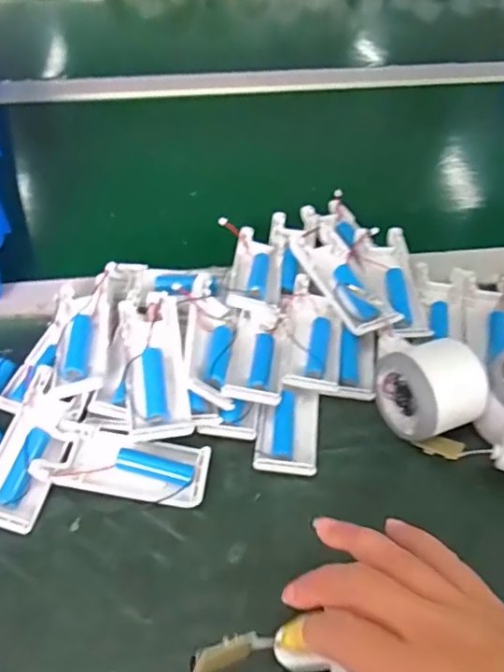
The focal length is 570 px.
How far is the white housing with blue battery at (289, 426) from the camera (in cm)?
38.5
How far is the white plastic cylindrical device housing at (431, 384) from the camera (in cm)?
38.0
